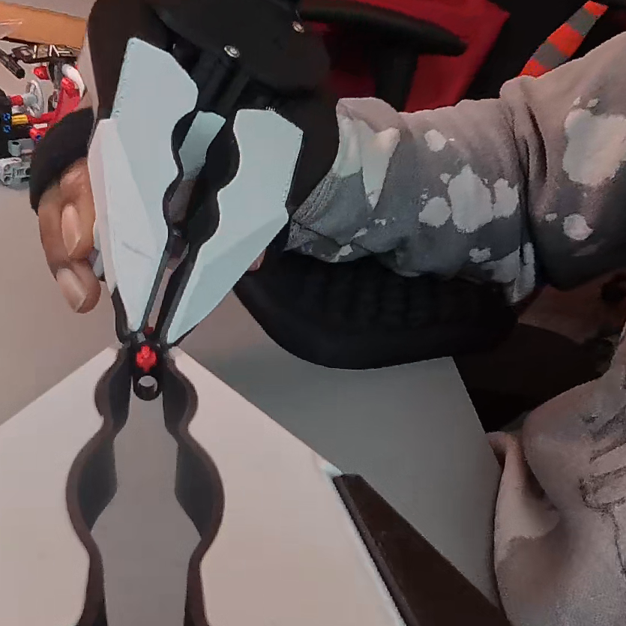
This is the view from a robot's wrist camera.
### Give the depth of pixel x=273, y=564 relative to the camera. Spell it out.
eight centimetres

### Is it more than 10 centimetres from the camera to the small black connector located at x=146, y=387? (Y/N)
Y

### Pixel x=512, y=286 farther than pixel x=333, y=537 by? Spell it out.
thirty-seven centimetres

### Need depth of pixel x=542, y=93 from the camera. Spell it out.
forty-two centimetres

